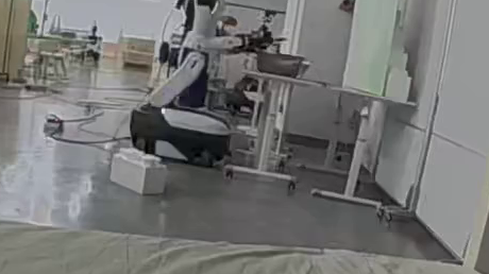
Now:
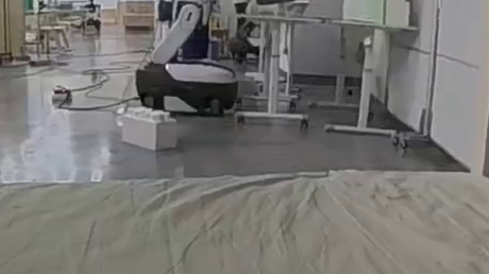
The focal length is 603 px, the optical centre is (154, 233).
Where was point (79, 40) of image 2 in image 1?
[76, 70]
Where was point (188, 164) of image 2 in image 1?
[172, 213]
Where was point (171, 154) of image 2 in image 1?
[157, 201]
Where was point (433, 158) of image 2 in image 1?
[416, 236]
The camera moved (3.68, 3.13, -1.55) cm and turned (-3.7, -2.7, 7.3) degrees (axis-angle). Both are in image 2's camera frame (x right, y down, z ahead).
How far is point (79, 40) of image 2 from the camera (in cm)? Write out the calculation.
In image 1: (76, 70)
Lens distortion: too large to triangulate
Depth by eye ≈ 664.6 cm
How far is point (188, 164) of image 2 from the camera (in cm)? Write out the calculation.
In image 1: (172, 213)
Lens distortion: small
With the camera's turn undone = (172, 213) rotated by (3.7, 2.7, -7.3) degrees = (195, 170)
Disparity in x = 195 − 188 = 7 px, too small to triangulate
Depth by eye ≈ 300.8 cm
